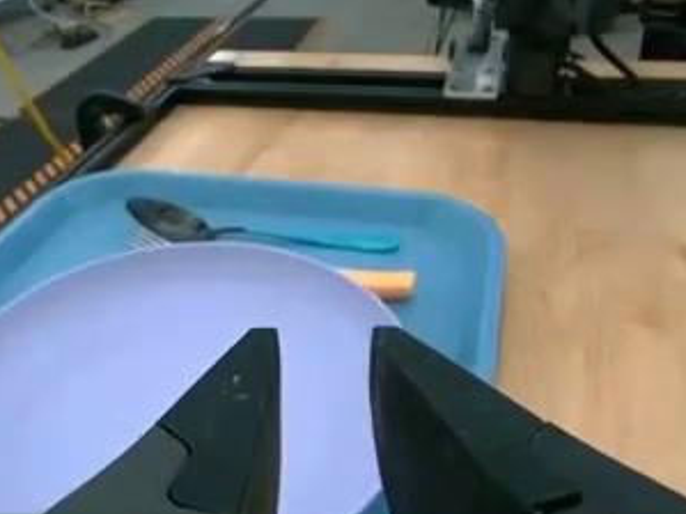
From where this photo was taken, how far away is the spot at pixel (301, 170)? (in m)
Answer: 0.649 meters.
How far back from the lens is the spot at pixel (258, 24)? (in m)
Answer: 4.012 meters.
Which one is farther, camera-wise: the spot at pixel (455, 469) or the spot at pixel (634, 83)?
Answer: The spot at pixel (634, 83).
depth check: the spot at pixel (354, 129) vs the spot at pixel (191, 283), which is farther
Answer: The spot at pixel (354, 129).
